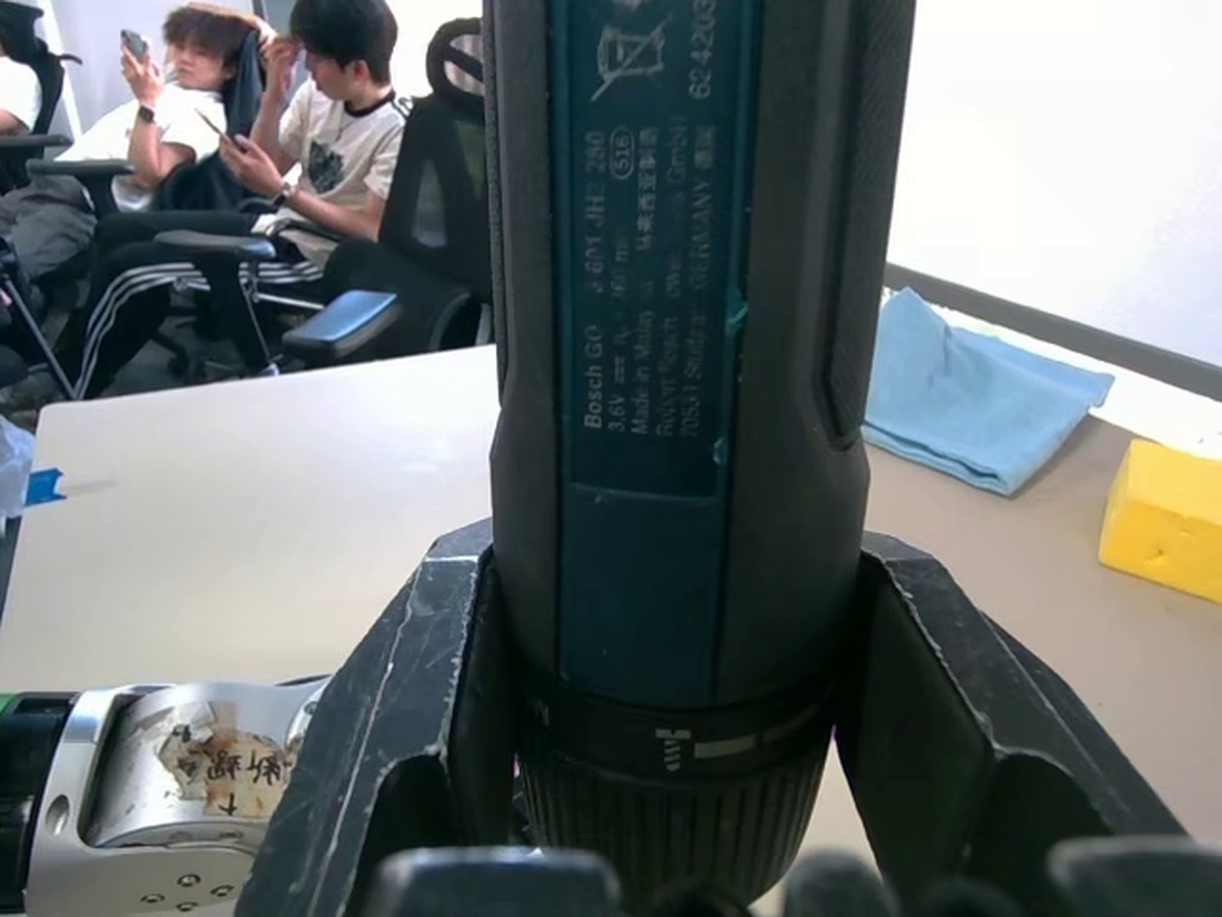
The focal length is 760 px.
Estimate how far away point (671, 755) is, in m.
0.072
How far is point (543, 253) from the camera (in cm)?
6.1
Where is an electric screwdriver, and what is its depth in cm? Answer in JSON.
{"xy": [694, 157], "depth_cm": 5.6}
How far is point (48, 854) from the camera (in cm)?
17.7
